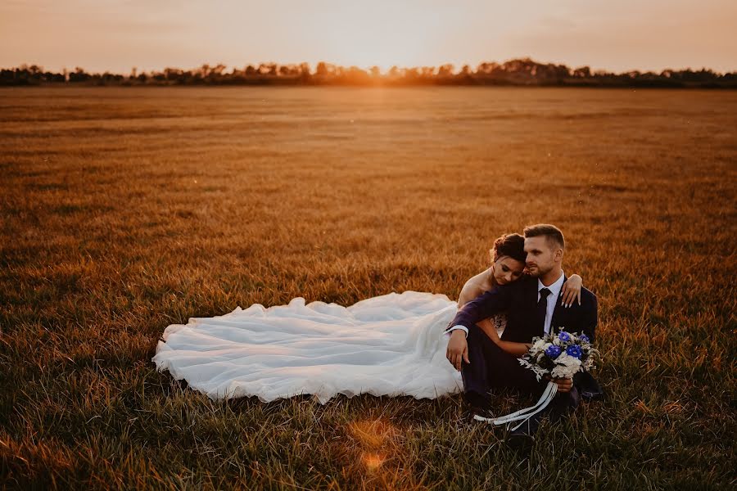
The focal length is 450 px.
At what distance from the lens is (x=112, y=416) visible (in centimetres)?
330

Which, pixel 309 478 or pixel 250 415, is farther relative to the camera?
pixel 250 415

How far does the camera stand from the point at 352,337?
4559mm

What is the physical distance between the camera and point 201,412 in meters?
3.44

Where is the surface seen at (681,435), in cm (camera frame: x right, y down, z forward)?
(228, 139, 332)

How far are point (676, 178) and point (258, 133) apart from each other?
20.3 meters

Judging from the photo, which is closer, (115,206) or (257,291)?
(257,291)

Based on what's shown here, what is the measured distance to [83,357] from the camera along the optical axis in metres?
4.08

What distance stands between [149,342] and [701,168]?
17164 millimetres

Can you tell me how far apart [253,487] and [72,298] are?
393cm

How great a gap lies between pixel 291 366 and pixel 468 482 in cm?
192

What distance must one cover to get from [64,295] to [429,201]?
7670mm

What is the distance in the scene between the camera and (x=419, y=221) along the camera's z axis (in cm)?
920

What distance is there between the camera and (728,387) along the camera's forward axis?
3.79 meters

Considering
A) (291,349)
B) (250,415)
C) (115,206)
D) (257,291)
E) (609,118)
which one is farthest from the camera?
(609,118)

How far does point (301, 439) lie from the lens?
125 inches

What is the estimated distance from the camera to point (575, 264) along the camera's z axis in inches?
266

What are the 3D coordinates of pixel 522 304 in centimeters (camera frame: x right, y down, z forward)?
(125, 48, 367)

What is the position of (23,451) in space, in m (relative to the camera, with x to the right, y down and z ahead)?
(-2.21, 1.32, 2.91)

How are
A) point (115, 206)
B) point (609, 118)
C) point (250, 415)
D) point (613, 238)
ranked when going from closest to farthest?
point (250, 415), point (613, 238), point (115, 206), point (609, 118)

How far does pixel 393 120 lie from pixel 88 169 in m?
24.1

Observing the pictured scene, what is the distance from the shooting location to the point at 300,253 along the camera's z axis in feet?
23.5

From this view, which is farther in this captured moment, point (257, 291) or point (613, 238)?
point (613, 238)
